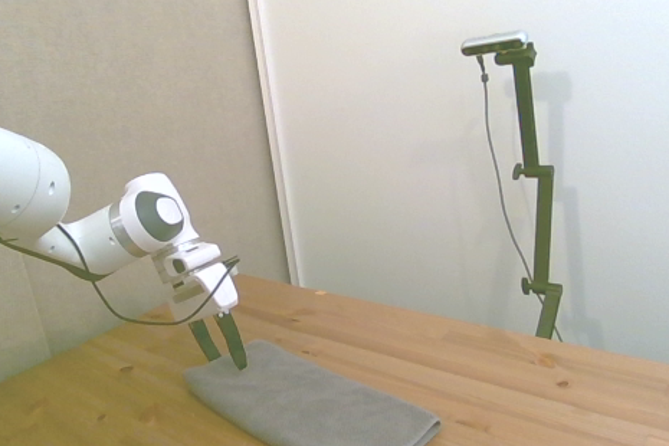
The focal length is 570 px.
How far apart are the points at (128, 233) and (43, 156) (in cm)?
21.7
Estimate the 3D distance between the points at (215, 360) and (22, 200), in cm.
48.1
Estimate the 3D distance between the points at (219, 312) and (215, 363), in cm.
13.3
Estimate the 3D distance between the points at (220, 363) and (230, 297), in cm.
17.4
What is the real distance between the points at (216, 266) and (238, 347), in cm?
13.8
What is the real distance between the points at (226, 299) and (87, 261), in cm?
21.4
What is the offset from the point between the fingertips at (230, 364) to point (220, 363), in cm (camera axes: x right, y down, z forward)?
-2.2, 0.6, 3.3
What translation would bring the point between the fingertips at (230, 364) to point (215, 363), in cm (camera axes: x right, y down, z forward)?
-3.1, 0.5, 2.7
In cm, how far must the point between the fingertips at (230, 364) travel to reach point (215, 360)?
4.3
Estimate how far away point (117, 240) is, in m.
0.836
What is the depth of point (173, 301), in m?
1.007
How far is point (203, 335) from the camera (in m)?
0.987
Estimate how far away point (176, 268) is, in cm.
90.5
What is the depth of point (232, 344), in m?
0.911
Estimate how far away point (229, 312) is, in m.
0.911
